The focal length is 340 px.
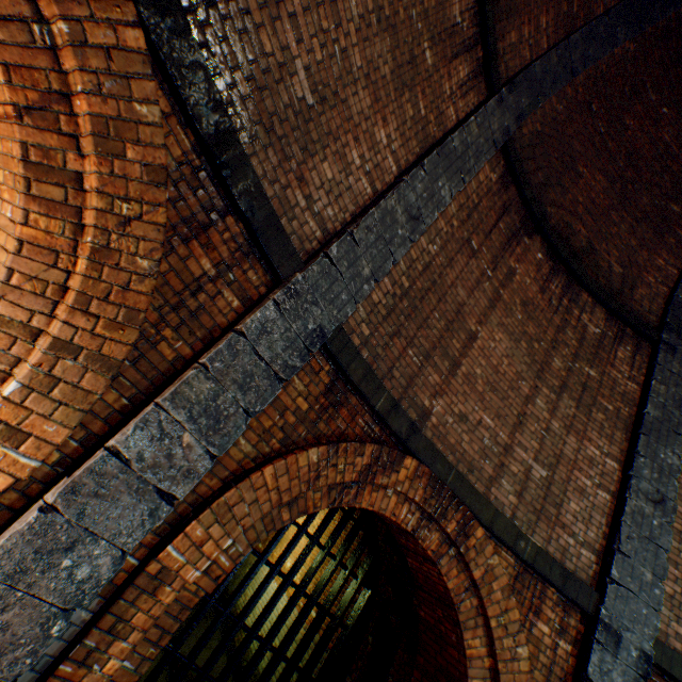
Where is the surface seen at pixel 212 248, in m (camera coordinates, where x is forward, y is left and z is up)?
(2.64, 1.00, 0.71)

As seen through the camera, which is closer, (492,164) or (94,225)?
(94,225)

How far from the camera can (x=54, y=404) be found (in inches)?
78.0

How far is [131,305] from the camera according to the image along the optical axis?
218 centimetres

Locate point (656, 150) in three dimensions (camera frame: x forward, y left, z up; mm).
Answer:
(7543, -6989, 4208)

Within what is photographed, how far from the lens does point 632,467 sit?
16.6 feet

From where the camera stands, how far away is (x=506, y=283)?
222 inches

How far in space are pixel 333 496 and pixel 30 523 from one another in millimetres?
2378

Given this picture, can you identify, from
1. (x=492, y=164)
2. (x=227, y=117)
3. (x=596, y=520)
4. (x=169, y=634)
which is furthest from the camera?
(x=492, y=164)

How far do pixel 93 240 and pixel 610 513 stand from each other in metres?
6.77

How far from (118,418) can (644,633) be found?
6.18 m

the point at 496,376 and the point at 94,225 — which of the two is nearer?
the point at 94,225

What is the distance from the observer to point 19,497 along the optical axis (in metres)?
2.03

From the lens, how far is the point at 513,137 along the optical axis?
6023 millimetres

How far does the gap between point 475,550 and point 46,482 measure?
423 cm

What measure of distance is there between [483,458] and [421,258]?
281cm

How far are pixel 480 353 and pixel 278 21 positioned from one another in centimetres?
436

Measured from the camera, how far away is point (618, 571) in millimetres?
4352

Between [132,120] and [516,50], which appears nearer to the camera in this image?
[132,120]

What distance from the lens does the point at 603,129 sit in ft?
23.7

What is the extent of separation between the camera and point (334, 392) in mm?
3588

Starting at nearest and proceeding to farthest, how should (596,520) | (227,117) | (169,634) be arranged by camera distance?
(227,117) < (169,634) < (596,520)

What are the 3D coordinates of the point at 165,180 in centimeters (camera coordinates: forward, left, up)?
(219, 112, 103)
